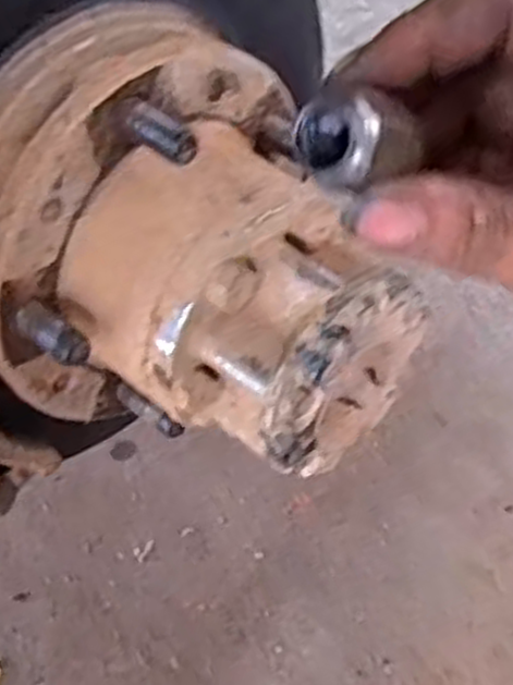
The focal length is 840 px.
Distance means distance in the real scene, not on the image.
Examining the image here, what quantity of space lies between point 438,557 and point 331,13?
98.0cm

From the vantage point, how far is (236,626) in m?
0.736

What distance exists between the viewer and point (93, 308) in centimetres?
32.8

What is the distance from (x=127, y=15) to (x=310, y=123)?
0.171 m

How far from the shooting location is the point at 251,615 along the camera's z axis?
2.434 feet

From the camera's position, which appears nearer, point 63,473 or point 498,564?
point 498,564

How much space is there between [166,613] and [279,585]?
0.347ft

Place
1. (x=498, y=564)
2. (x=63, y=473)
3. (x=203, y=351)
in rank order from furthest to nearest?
(x=63, y=473)
(x=498, y=564)
(x=203, y=351)

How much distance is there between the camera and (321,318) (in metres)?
0.288

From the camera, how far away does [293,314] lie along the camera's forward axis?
304 mm

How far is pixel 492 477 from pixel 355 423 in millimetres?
517

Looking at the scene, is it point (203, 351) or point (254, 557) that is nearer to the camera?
point (203, 351)

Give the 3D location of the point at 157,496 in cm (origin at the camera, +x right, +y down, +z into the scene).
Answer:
(-9.8, 15.3, 83.4)

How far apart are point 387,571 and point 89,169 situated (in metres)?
0.555

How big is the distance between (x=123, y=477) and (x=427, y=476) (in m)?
0.304

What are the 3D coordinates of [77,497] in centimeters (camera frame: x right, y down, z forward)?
(-17.7, 15.5, 84.3)

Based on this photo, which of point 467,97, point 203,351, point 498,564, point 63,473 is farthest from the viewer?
point 63,473

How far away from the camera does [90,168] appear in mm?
310

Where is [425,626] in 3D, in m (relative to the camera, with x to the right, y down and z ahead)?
(0.150, 0.253, 0.720)

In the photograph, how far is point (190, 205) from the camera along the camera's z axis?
31.0 cm

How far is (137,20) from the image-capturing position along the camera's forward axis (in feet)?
1.104

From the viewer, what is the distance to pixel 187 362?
12.37 inches

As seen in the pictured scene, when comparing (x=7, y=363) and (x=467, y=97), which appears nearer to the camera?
(x=467, y=97)
